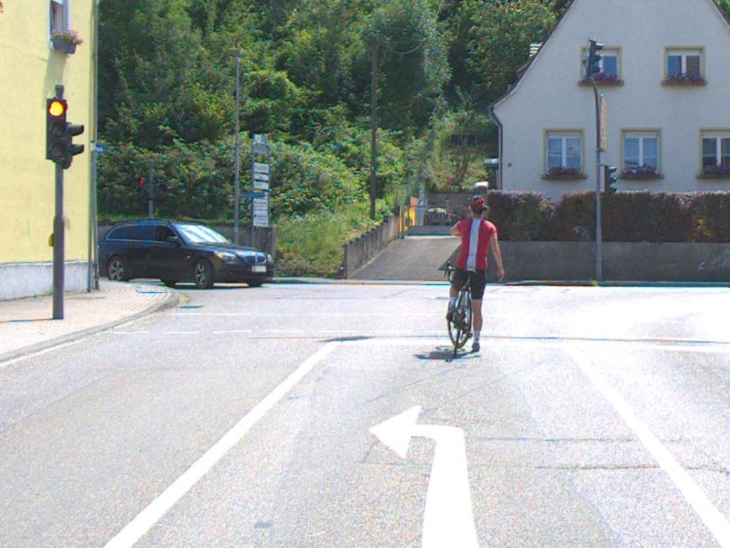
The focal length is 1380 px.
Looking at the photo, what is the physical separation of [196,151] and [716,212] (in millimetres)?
17111

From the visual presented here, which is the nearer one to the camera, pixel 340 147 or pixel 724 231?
pixel 724 231

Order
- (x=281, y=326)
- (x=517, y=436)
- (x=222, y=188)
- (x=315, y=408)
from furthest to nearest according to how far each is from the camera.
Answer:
(x=222, y=188) → (x=281, y=326) → (x=315, y=408) → (x=517, y=436)

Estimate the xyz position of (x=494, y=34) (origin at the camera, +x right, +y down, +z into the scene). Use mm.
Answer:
(6589, -11615, 69794)

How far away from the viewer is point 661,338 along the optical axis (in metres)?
16.8

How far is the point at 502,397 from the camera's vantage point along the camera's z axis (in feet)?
37.2

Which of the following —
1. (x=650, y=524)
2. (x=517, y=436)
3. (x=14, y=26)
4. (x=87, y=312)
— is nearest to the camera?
(x=650, y=524)

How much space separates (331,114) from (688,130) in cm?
1975

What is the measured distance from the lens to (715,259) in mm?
39504

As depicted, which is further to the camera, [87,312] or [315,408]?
[87,312]

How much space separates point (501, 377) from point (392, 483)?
17.9ft

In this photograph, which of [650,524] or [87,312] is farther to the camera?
[87,312]

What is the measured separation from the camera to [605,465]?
27.4ft

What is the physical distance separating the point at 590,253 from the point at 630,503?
33437 millimetres

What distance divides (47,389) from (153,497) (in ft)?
16.9

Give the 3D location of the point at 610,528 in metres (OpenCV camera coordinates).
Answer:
(1.20, 1.19, 6.72)

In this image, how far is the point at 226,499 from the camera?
7324mm

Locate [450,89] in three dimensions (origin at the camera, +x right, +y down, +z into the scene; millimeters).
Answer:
(4703, -9658, 75570)

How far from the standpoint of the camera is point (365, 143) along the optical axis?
59284mm

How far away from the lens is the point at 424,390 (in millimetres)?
11866

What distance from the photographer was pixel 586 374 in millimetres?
12964

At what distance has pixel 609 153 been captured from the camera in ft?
149

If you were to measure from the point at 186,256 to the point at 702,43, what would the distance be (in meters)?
20.9
